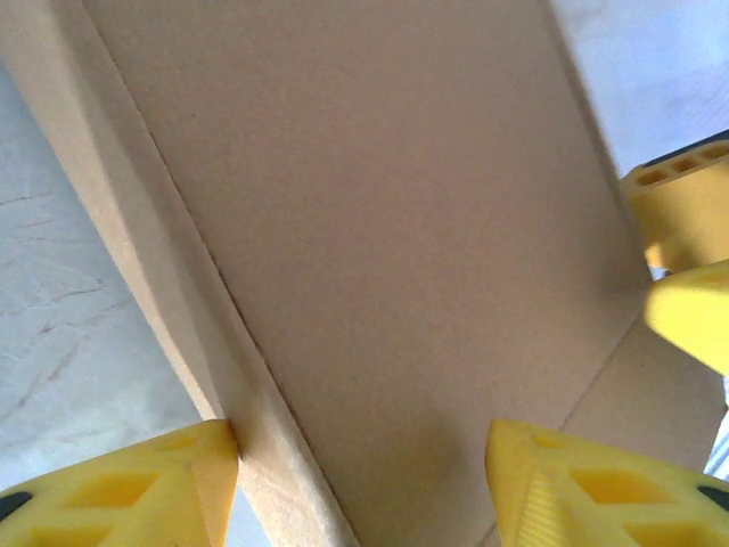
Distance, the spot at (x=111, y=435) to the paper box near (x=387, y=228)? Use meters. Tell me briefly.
Best guess: 0.095 m.
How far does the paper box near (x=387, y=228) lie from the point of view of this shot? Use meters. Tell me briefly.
Roughly 0.095 m from the viewpoint.
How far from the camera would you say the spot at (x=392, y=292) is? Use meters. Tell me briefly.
Estimated at 0.092 m.
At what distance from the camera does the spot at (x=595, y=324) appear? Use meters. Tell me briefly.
0.131 m, roughly.
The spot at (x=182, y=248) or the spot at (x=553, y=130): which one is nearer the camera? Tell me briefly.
Should be the spot at (x=182, y=248).
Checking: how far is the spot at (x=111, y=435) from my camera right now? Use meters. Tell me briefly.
Depth: 0.121 m.
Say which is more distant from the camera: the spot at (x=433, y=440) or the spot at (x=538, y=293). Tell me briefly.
The spot at (x=538, y=293), it's more distant.
